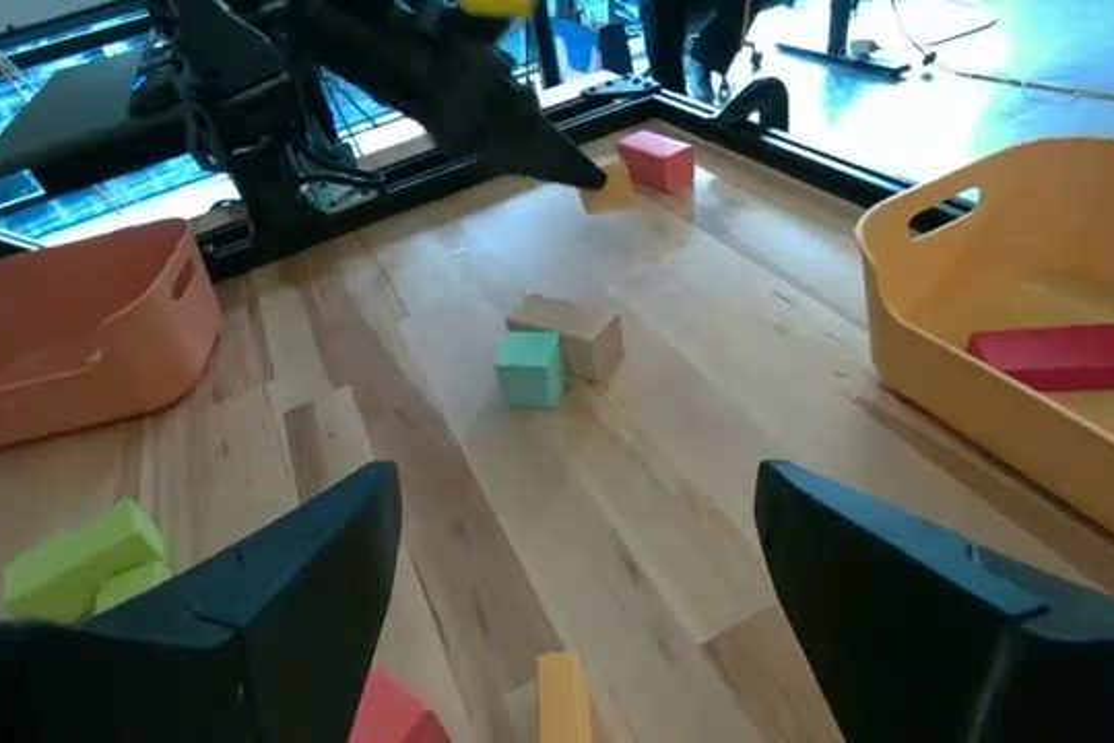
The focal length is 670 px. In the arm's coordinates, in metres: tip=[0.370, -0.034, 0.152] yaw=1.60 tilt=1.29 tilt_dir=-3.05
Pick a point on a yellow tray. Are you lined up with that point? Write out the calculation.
Yellow tray: at (1053, 259)
Where the gripper would land, going straight down: below the image
Gap right in the image ≈ 0.240 m
Gap up in the image ≈ 0.232 m
Image right, in the arm's axes = (cos(yaw), sin(yaw)) = (cos(1.60), sin(1.60)) = (-0.029, 1.000)
Image up, in the arm's axes = (-sin(yaw), cos(yaw)) = (-1.000, -0.029)
Move = gap right * image right + gap up * image up = 0.240 * (-0.029, 1.000) + 0.232 * (-1.000, -0.029) = (-0.239, 0.233) m
New position = tip + move = (0.370, -0.034) + (-0.239, 0.233) = (0.131, 0.199) m
Length of the move = sqrt((-0.239)^2 + 0.233^2) = 0.334 m
Lined up (within 0.02 m)? 0.334 >= 0.02, so no
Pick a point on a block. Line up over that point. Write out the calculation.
Block: at (1079, 358)
Where the gripper would land, going straight down: below the image
Gap right in the image ≈ 0.211 m
Gap up in the image ≈ 0.162 m
Image right, in the arm's axes = (cos(yaw), sin(yaw)) = (cos(1.60), sin(1.60)) = (-0.029, 1.000)
Image up, in the arm's axes = (-sin(yaw), cos(yaw)) = (-1.000, -0.029)
Move = gap right * image right + gap up * image up = 0.211 * (-0.029, 1.000) + 0.162 * (-1.000, -0.029) = (-0.168, 0.206) m
New position = tip + move = (0.370, -0.034) + (-0.168, 0.206) = (0.202, 0.172) m
Length of the move = sqrt((-0.168)^2 + 0.206^2) = 0.266 m
Lined up before moving (within 0.02 m)? 0.266 >= 0.02, so no
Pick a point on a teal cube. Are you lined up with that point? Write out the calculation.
Teal cube: at (531, 360)
Where the gripper would land, going straight down: below the image
Gap right in the image ≈ -0.033 m
Gap up in the image ≈ 0.209 m
Image right, in the arm's axes = (cos(yaw), sin(yaw)) = (cos(1.60), sin(1.60)) = (-0.029, 1.000)
Image up, in the arm's axes = (-sin(yaw), cos(yaw)) = (-1.000, -0.029)
Move = gap right * image right + gap up * image up = -0.033 * (-0.029, 1.000) + 0.209 * (-1.000, -0.029) = (-0.208, -0.039) m
New position = tip + move = (0.370, -0.034) + (-0.208, -0.039) = (0.162, -0.073) m
Length of the move = sqrt((-0.208)^2 + (-0.039)^2) = 0.212 m
Lined up (within 0.02 m)? 0.212 >= 0.02, so no
